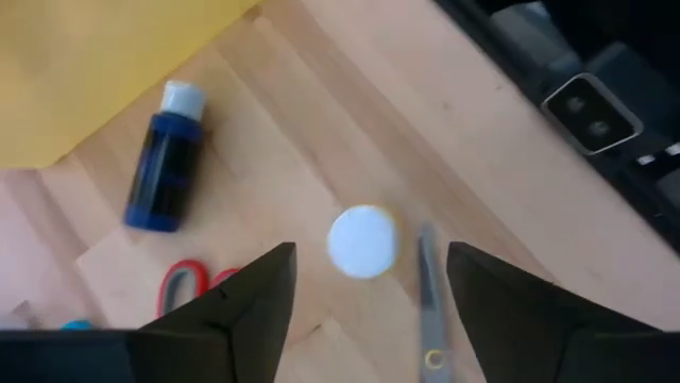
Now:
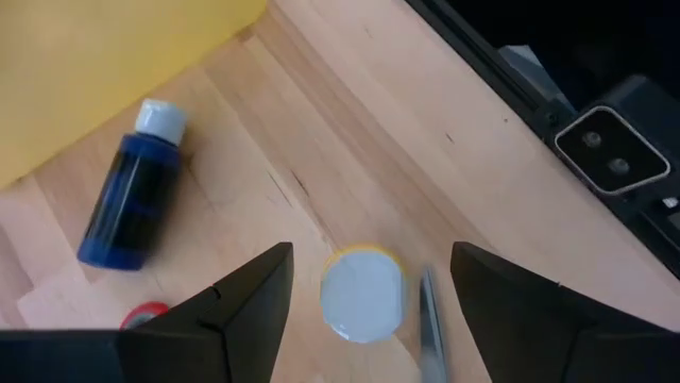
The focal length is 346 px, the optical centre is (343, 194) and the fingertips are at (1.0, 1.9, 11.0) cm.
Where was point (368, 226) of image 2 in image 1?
[372, 188]
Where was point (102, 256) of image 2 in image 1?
[143, 222]
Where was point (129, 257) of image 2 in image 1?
[165, 222]
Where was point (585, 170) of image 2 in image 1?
[573, 132]
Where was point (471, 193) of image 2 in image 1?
[468, 158]
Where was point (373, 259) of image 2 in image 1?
[373, 214]
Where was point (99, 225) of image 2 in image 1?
[138, 194]
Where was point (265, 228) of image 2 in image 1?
[281, 194]
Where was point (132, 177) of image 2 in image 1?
[162, 152]
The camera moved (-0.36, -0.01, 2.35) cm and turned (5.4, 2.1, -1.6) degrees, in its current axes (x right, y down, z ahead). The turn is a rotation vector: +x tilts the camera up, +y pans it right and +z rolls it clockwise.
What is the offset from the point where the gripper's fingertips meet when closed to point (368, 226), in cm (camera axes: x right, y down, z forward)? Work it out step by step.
Match in image 1: (372, 188)
Lens distortion: small
Corrected for the turn = (372, 188) rotated by (-5.4, -2.1, 1.6) degrees = (359, 221)
Parallax in x = 359 − 368 = -9 px, too small to triangulate
Depth by eye ≈ 20.4 cm
Right of the camera = (x − centre x) × depth ÷ focal length = (368 − 343) × 20.4 ÷ 346 = 1.5 cm
Down from the camera = (y − centre y) × depth ÷ focal length = (226 − 194) × 20.4 ÷ 346 = 1.9 cm
From the fingertips = (right, down, depth) − fingertips = (1.5, 1.9, 20.4) − (1.0, 1.9, 11.0) = (0.5, 0.0, 9.4) cm
Between the fingers? no
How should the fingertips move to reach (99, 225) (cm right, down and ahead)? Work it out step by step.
Match in image 1: (138, 194)
Lens distortion: small, but the point shifts too little to triangulate reliably
Depth by eye ≈ 18.5 cm
Right of the camera ≈ -13.2 cm
Down from the camera ≈ 1.6 cm
From the fingertips = (right, down, depth) − fingertips = (-13.2, 1.6, 18.5) − (1.0, 1.9, 11.0) = (-14.2, -0.3, 7.5) cm
Between the fingers? no
